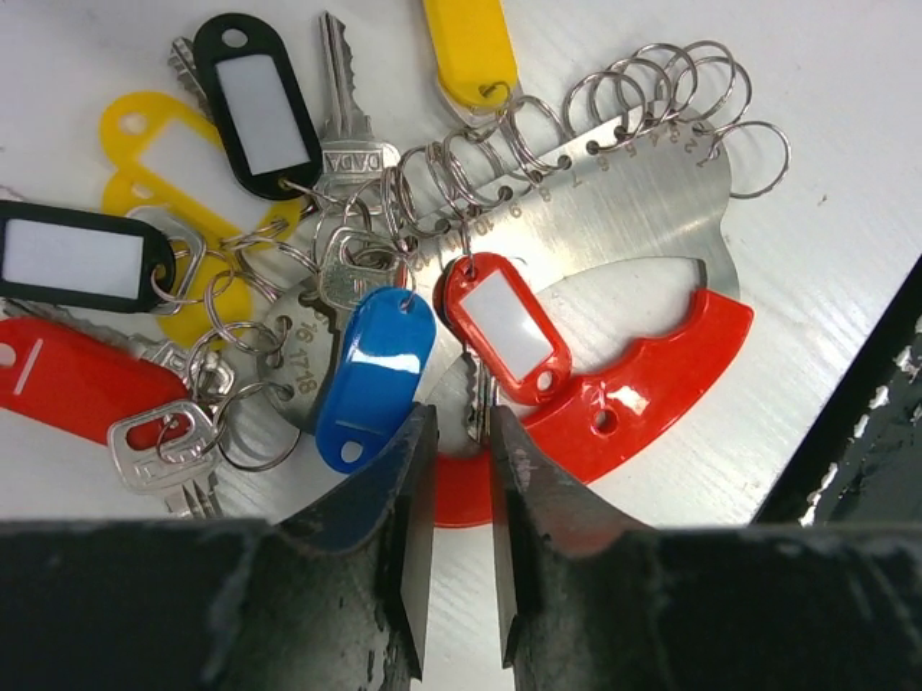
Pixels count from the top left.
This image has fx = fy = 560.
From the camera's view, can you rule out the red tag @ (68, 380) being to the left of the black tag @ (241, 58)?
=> No
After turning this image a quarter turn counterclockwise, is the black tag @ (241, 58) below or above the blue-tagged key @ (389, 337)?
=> Below
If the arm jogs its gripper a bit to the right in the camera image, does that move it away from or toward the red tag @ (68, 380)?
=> Away from
